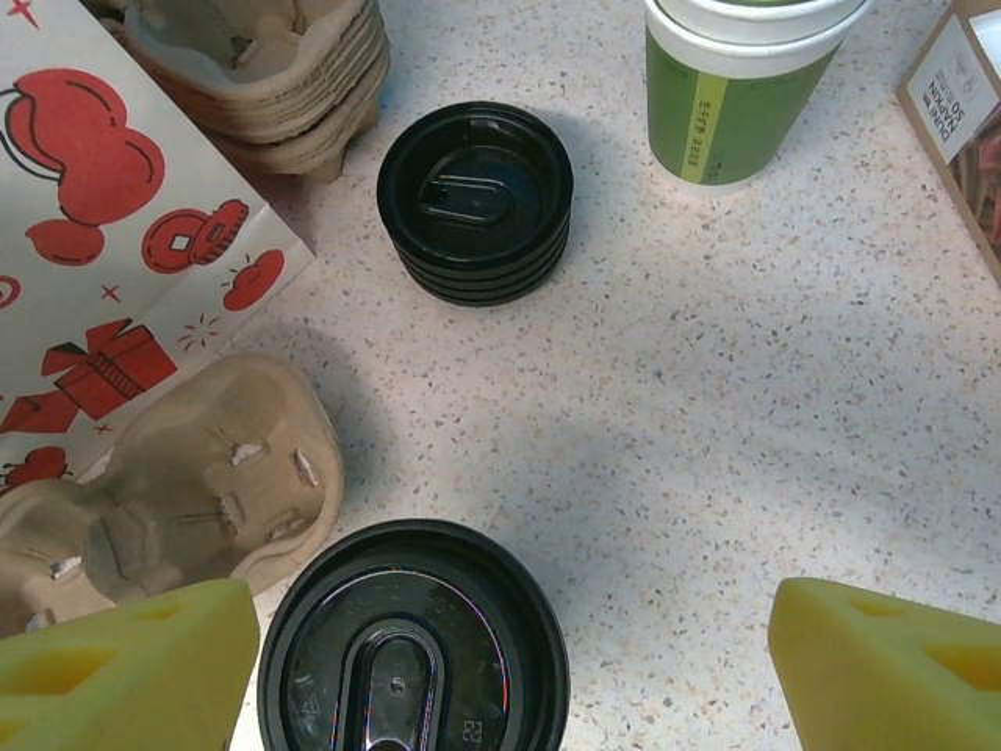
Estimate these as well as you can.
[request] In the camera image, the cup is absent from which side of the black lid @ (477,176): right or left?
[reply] left
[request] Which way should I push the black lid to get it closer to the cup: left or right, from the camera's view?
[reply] right
